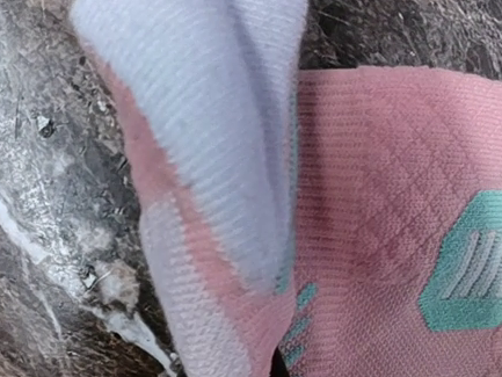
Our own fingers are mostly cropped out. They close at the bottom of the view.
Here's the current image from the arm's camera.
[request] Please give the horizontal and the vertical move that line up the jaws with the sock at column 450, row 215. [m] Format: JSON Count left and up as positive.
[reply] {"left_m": -0.055, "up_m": 0.040}
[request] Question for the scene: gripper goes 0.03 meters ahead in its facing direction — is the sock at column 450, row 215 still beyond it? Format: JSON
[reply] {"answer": false}
